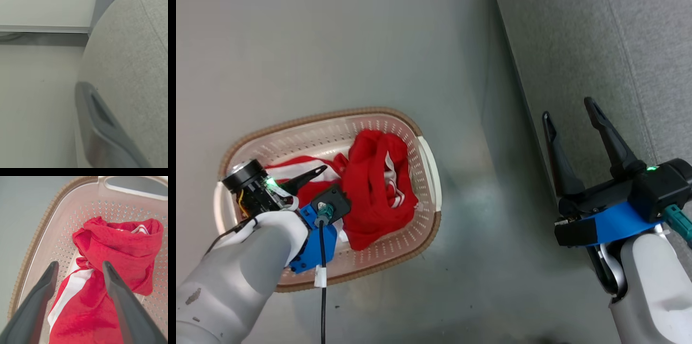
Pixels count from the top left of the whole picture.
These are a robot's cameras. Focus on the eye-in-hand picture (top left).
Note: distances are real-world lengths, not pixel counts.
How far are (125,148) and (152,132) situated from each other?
13.6cm

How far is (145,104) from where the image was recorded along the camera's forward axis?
0.731 feet

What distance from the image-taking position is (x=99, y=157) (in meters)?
0.082

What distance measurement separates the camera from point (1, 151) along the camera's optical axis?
50.4 centimetres

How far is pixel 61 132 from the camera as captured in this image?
56.3cm

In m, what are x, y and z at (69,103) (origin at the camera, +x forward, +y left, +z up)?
(0.623, 0.035, -0.044)

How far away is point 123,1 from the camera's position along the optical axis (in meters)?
0.335

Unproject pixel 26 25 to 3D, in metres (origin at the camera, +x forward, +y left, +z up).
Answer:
(0.675, 0.148, 0.154)

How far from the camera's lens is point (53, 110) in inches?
23.66

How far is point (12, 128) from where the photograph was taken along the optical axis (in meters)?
0.545

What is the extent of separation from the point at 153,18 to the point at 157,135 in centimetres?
12.6

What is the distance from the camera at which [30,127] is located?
1.828 feet

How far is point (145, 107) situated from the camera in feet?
0.730

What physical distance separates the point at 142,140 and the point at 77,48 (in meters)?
0.578

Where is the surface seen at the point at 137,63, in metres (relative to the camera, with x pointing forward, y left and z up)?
(0.252, -0.047, 0.018)
